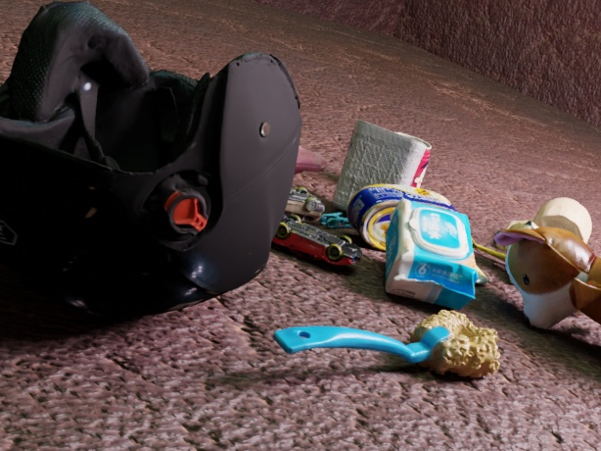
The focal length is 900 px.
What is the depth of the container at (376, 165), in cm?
115.2
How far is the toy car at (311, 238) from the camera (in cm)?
96.9
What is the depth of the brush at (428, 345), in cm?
76.7
